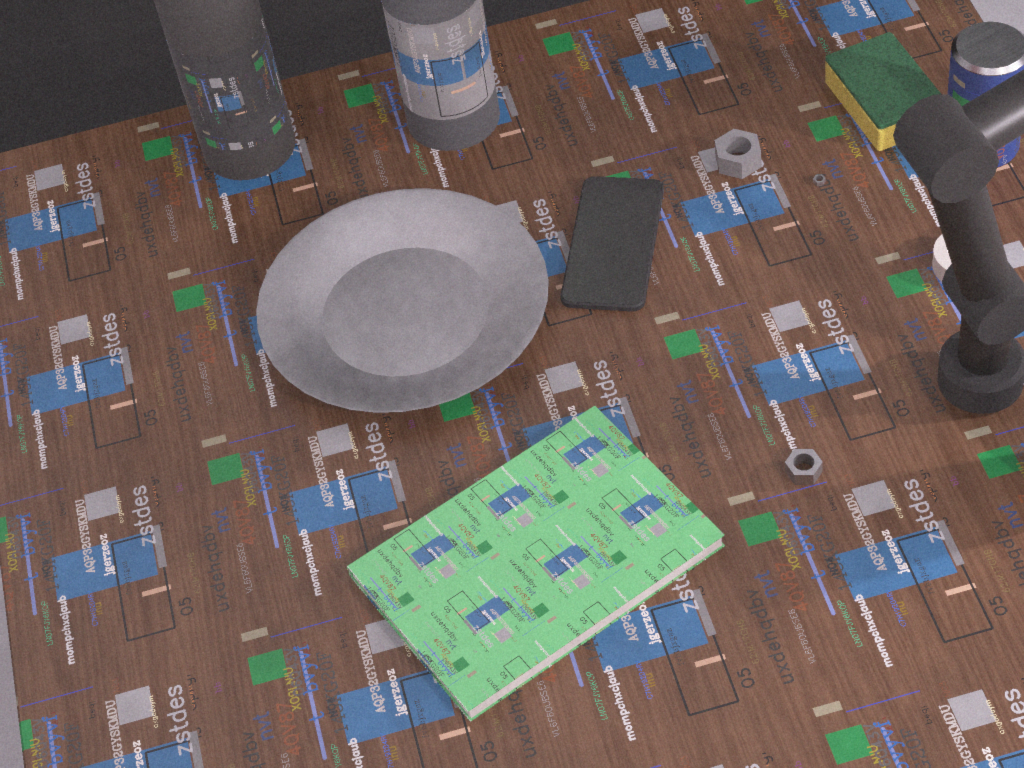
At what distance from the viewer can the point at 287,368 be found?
1.739 metres

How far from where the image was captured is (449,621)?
5.159 ft

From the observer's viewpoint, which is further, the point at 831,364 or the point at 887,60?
the point at 887,60

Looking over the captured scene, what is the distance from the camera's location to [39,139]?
7.731 ft

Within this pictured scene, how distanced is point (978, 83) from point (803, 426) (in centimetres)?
33.6

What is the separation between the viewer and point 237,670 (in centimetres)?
158.4

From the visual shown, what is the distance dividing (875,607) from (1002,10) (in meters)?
1.681

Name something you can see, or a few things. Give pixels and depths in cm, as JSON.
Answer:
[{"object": "sponge", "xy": [877, 85], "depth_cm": 185.4}, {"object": "book", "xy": [534, 560], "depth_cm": 159.9}]

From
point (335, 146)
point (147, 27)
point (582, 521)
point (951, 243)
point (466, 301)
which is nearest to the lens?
point (951, 243)

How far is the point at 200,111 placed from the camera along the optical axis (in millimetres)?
1857

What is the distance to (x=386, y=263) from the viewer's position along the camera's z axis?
1.825m

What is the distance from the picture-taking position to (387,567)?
161.0cm

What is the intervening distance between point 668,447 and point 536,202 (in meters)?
0.303

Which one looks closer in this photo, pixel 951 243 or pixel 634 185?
pixel 951 243

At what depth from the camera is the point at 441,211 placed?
184.0 centimetres

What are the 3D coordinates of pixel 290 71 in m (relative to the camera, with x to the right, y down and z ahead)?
(-0.256, -0.361, 2.375)

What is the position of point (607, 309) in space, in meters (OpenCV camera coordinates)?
(0.082, -0.064, 1.766)

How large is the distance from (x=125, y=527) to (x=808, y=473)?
555 millimetres
